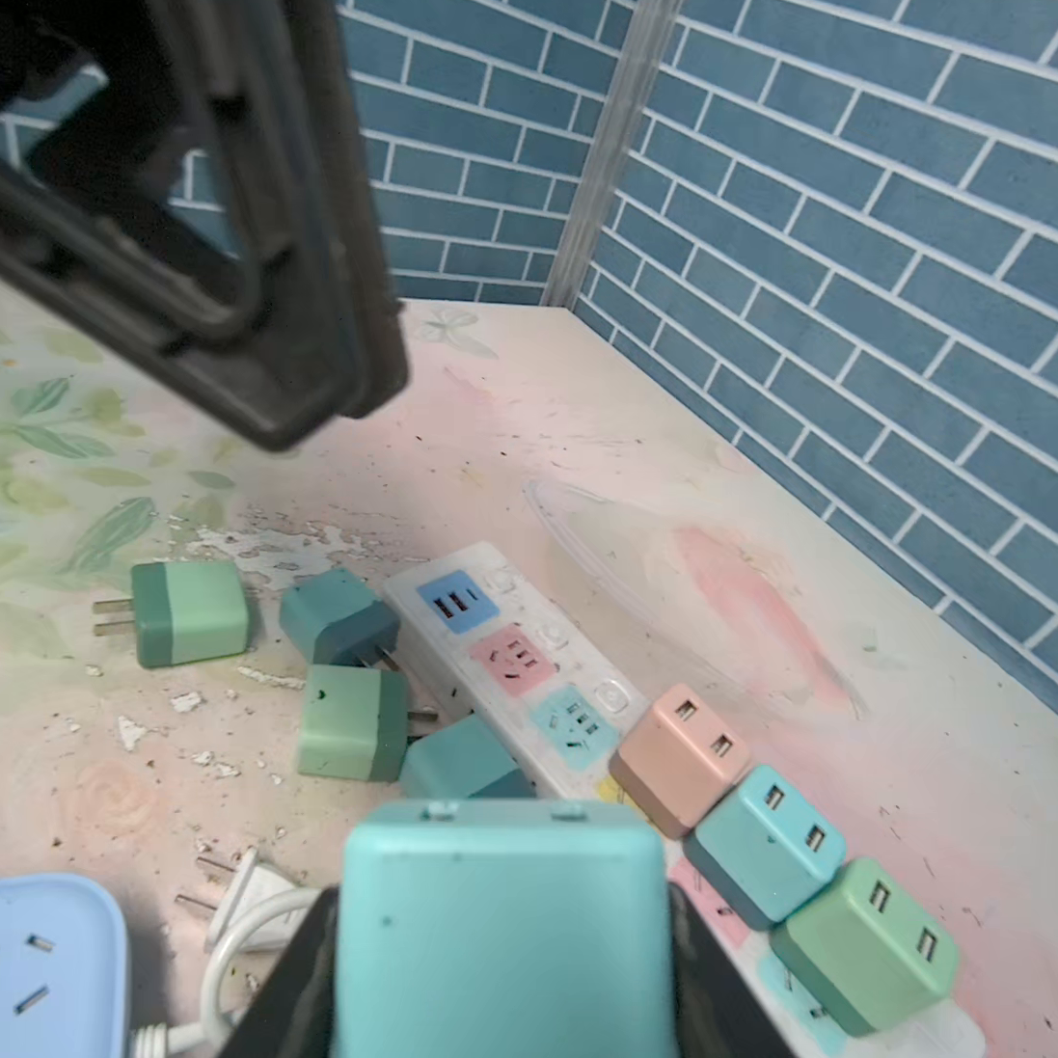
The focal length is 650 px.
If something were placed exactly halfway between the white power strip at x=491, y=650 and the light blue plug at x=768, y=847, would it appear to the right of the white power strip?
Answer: yes
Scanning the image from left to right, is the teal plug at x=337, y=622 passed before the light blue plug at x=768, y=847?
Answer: yes
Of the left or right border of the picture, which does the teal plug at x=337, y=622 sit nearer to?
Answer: left
